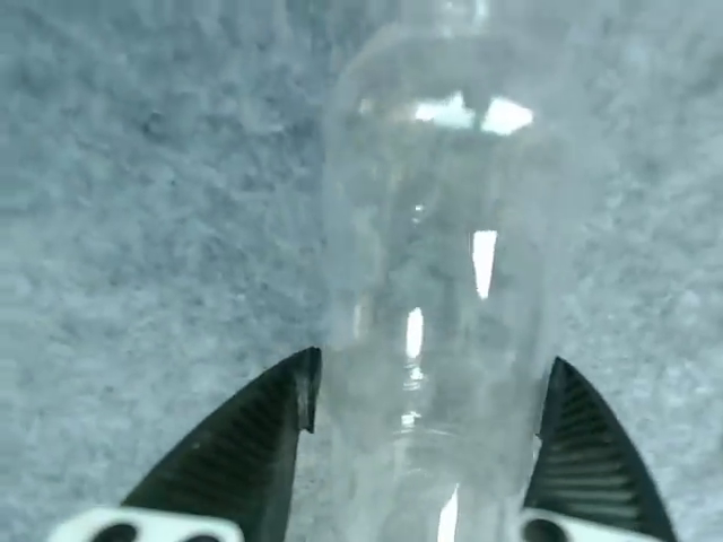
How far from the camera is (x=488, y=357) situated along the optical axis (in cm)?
12.2

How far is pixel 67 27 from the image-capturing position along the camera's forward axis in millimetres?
96

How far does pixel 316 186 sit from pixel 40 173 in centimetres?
5.8

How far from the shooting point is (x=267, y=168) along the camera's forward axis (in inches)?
4.14

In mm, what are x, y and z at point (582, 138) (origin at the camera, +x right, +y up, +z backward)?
(41, 26, -101)

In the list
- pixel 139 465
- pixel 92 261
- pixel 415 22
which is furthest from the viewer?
pixel 139 465

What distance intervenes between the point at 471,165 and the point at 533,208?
0.016 m

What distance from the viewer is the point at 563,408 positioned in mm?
100

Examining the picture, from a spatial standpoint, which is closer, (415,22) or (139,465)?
(415,22)

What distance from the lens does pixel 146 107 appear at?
0.101m

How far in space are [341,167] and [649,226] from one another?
0.066 meters

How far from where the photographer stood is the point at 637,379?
0.123 meters

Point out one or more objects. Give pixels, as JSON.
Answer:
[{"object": "clear bottle", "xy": [442, 282]}]

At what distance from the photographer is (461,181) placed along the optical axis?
10.5cm

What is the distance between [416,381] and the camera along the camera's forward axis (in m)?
0.121

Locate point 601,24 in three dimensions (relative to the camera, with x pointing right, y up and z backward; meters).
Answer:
(0.041, 0.045, -0.092)

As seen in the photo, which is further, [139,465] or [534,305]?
[139,465]

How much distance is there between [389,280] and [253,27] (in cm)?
5.7
